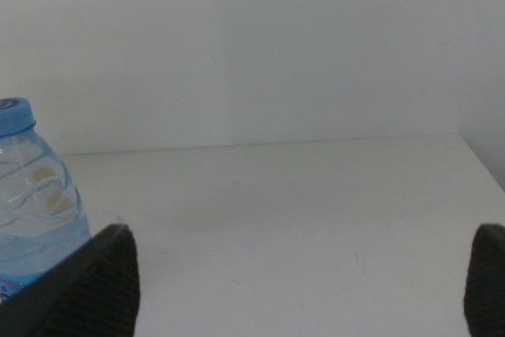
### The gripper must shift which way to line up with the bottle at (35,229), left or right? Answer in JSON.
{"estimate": "left"}

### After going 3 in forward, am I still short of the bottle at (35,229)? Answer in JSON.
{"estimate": true}

